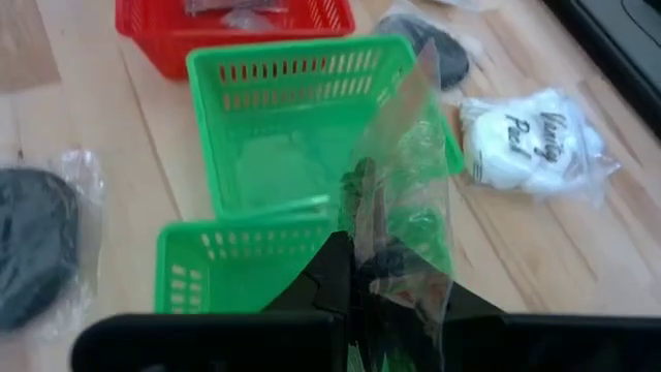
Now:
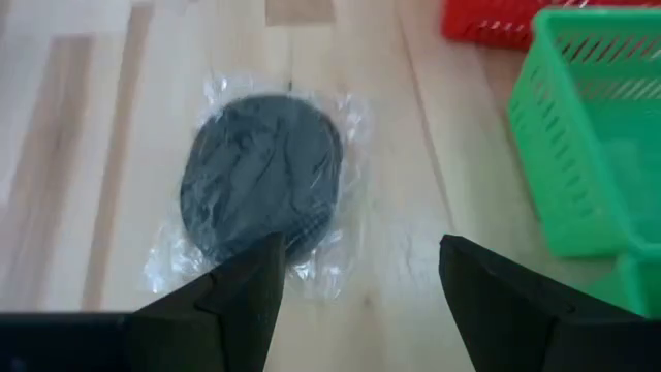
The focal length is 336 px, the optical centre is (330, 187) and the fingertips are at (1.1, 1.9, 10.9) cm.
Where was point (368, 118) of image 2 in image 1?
[95, 170]
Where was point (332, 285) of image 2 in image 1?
[77, 319]
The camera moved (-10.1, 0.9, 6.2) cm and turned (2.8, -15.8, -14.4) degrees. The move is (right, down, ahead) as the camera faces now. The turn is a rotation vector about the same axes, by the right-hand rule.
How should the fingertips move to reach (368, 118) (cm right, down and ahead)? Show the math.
Match in image 1: (95, 170)
Lens distortion: small
Corrected for the turn = (95, 170) rotated by (-2.8, 15.8, 14.4) degrees = (221, 148)
Shift in x = 221 - 368 = -147 px
Pixels from centre = 221 - 330 = -109 px
Depth = (focal length * move right - pixels from centre * move ahead) / shift = (336 * (-10.1) - (-109) * 6.2) / (-147) = (-3393.6 - (-675.8)) / (-147) = -2717.8 / (-147) = 18.5 cm
Right of the camera = (x - centre x) * depth / focal length = (368 - 330) * 18.5 / 336 = 2.1 cm
Down from the camera = (y - centre y) * depth / focal length = (118 - 187) * 18.5 / 336 = -3.8 cm
Offset = (right, down, depth) - fingertips = (2.1, -3.8, 18.5) - (1.1, 1.9, 10.9) = (1.0, -5.7, 7.6) cm
Between the fingers? no
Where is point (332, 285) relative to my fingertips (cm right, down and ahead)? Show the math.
Match in image 1: (77, 319)
Lens distortion: small
Corrected for the turn = (77, 319) rotated by (-2.8, 15.8, 14.4) degrees = (175, 269)
Shift in x = 175 - 332 = -157 px
Pixels from centre = 175 - 330 = -155 px
Depth = (focal length * move right - pixels from centre * move ahead) / shift = (336 * (-10.1) - (-155) * 6.2) / (-157) = (-3393.6 - (-961)) / (-157) = -2432.6 / (-157) = 15.5 cm
Right of the camera = (x - centre x) * depth / focal length = (332 - 330) * 15.5 / 336 = 0.1 cm
Down from the camera = (y - centre y) * depth / focal length = (285 - 187) * 15.5 / 336 = 4.5 cm
Offset = (right, down, depth) - fingertips = (0.1, 4.5, 15.5) - (1.1, 1.9, 10.9) = (-1.0, 2.6, 4.6) cm
Between the fingers? no
